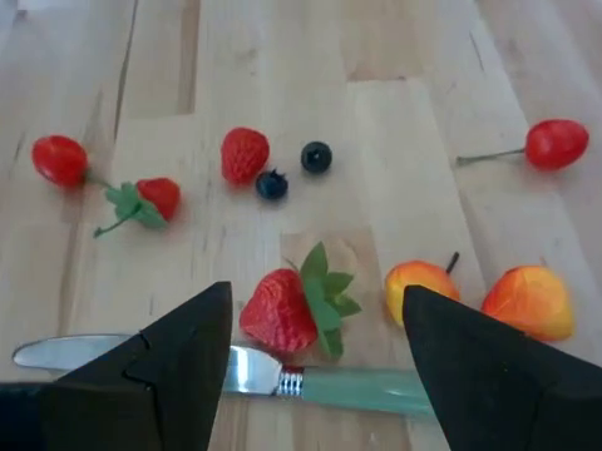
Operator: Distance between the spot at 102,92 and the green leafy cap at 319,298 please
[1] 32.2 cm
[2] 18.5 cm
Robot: [2] 18.5 cm
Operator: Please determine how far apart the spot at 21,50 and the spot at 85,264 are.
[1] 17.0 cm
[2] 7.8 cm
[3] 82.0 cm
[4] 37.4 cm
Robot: [1] 17.0 cm
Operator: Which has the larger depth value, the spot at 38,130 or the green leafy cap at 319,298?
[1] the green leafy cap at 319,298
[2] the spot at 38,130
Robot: [2] the spot at 38,130
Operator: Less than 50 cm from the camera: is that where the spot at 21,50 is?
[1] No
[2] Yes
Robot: [2] Yes
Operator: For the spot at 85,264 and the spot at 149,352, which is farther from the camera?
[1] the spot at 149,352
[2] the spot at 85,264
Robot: [2] the spot at 85,264
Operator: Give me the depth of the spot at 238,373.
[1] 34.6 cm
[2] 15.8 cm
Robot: [2] 15.8 cm
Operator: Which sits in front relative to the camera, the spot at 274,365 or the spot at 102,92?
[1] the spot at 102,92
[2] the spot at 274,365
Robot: [2] the spot at 274,365
